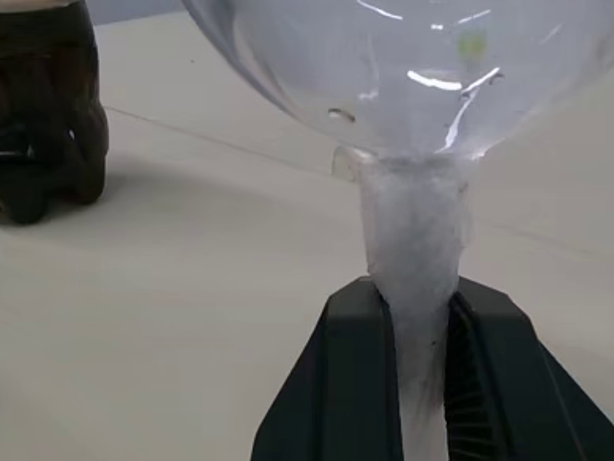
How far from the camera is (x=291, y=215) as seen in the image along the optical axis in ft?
0.941

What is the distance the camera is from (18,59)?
0.265m

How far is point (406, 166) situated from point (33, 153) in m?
0.247

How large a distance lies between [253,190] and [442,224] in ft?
0.775

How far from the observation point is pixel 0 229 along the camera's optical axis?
0.980 ft

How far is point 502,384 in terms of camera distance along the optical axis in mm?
65

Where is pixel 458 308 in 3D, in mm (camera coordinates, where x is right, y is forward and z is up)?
(20, 82, -10)

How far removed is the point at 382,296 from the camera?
86mm

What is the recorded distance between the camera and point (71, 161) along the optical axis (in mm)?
290

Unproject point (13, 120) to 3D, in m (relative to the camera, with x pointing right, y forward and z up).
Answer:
(-0.125, 0.273, 0.047)

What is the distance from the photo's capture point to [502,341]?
0.073 m

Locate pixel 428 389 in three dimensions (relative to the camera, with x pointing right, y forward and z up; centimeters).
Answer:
(1.8, 8.9, -2.3)

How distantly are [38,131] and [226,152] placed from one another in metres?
0.105

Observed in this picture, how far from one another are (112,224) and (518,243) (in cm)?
18.2

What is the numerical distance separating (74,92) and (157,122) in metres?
0.116

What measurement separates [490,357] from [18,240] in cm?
26.6

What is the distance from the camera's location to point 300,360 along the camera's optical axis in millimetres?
78

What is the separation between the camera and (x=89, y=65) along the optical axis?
0.289 metres
